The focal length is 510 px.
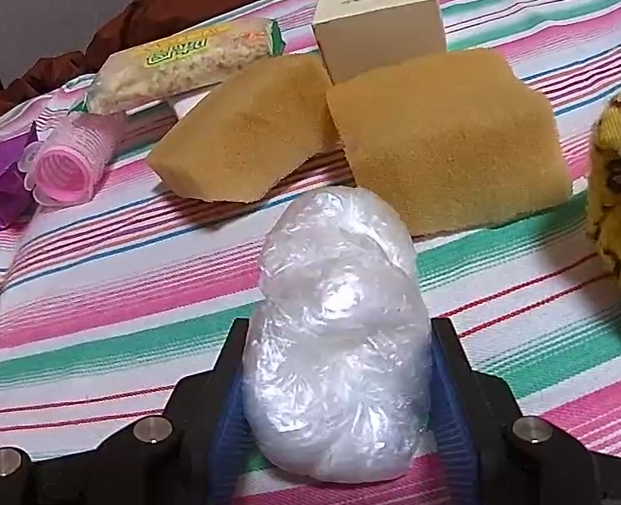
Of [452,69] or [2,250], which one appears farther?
[2,250]

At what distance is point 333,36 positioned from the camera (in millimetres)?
182

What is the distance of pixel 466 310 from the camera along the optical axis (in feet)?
0.43

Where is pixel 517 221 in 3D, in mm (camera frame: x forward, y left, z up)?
(147, -63, 8)

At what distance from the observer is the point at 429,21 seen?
17.5cm

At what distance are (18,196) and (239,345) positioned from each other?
0.21 metres

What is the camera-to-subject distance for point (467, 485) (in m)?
0.08

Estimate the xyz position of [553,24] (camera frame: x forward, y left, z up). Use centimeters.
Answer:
(22.2, -12.5, 11.5)

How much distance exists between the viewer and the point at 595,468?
0.07 m

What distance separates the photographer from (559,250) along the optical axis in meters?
0.13

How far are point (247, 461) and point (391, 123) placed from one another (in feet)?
0.34

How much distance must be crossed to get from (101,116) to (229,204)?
0.10 metres

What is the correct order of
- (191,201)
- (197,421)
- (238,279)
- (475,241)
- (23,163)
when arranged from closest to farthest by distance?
(197,421), (475,241), (238,279), (191,201), (23,163)

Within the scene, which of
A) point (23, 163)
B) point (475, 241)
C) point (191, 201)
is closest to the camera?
point (475, 241)

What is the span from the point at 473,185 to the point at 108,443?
0.378 feet

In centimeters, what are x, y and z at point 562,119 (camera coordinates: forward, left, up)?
(17.3, -9.6, 4.9)

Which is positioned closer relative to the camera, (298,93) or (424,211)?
(424,211)

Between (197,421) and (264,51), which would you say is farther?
(264,51)

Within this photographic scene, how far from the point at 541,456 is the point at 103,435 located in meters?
0.12

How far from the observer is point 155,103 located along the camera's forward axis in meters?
0.26

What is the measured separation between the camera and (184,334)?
16.0 cm

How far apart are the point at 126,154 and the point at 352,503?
0.22m

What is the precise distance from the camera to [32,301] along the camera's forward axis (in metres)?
0.20
